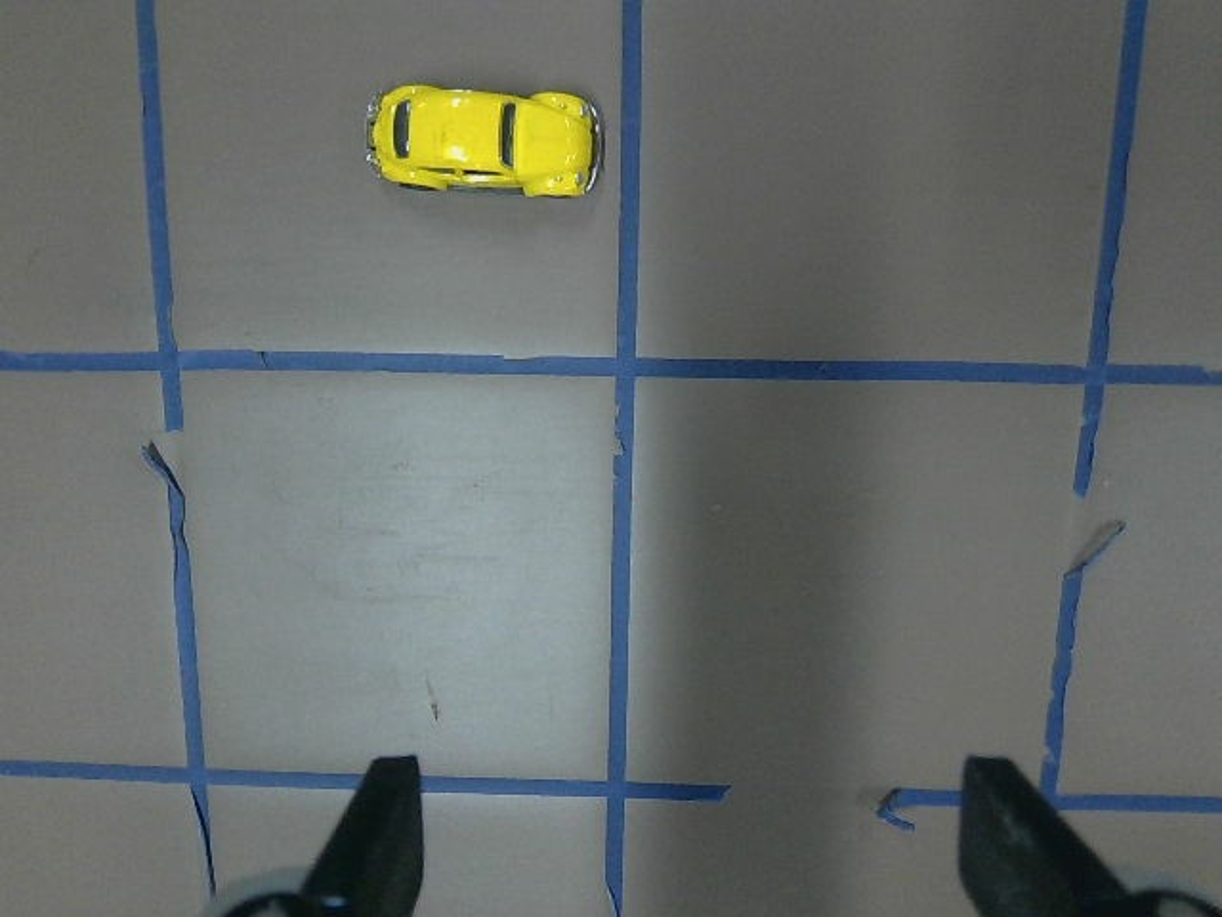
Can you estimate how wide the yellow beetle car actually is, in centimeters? 4.3
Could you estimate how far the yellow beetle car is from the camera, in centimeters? 41.5
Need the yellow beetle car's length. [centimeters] 11.4
